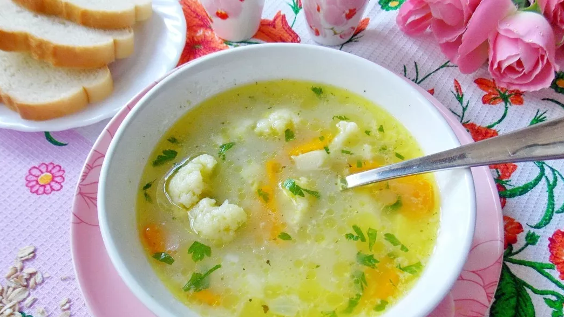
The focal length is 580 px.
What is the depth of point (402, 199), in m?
0.286
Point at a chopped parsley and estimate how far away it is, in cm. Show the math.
Location: (298, 188)
Edge pixels: (283, 183), (318, 197)
Size in the image = sqrt((318 - 283)**2 + (197 - 183)**2) = 38 px
True size ~ 1.9 cm
Depth = focal length * true size / size in the image = 580 * 1.9 / 38 = 29.0 cm
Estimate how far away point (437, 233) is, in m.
0.276
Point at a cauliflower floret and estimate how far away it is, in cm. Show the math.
Location: (216, 220)
Edge pixels: (188, 218), (244, 222)
Size in the image = sqrt((244 - 188)**2 + (222 - 218)**2) = 56 px
True size ~ 2.6 cm
Depth = focal length * true size / size in the image = 580 * 2.6 / 56 = 26.9 cm
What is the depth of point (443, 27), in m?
0.361
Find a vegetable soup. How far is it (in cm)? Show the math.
Location: (285, 209)
Edge pixels: (137, 197), (437, 227)
Size in the image = sqrt((437 - 137)**2 + (227 - 197)**2) = 301 px
True size ~ 14.6 cm
Depth = focal length * true size / size in the image = 580 * 14.6 / 301 = 28.1 cm
